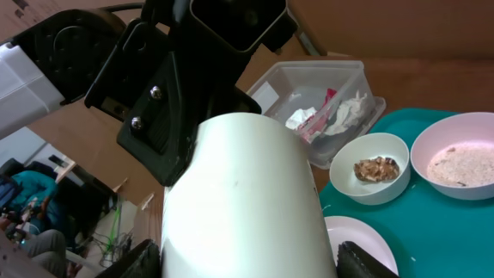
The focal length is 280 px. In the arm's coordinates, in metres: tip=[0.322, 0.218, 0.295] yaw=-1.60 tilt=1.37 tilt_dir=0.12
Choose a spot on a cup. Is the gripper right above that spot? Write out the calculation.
Cup: pixel (243, 198)
Spot straight below the gripper: (247, 255)
Error right in the image ≈ 0.009 m
Error up in the image ≈ 0.010 m
Image right, in the arm's axes = (cos(yaw), sin(yaw)) = (cos(-1.60), sin(-1.60)) = (-0.029, -1.000)
Image up, in the arm's axes = (-sin(yaw), cos(yaw)) = (1.000, -0.029)
Move = error right × image right + error up × image up = 0.009 × (-0.029, -1.000) + 0.010 × (1.000, -0.029) = (0.010, -0.009) m
New position = tip + move = (0.322, 0.218) + (0.010, -0.009) = (0.332, 0.209) m
Length of the move = √(0.010² + (-0.009)²) = 0.013 m
Lined up (within 0.02 m)? 0.013 < 0.02, so yes
